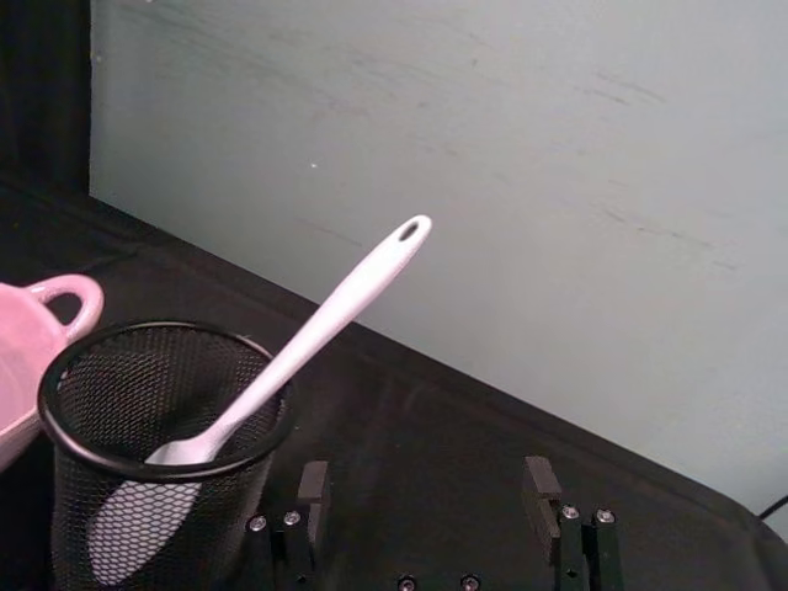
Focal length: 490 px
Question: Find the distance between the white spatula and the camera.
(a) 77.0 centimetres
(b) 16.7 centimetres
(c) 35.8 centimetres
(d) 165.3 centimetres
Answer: (b) 16.7 centimetres

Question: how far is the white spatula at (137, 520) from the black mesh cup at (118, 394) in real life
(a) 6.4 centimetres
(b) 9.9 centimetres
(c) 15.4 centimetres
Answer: (a) 6.4 centimetres

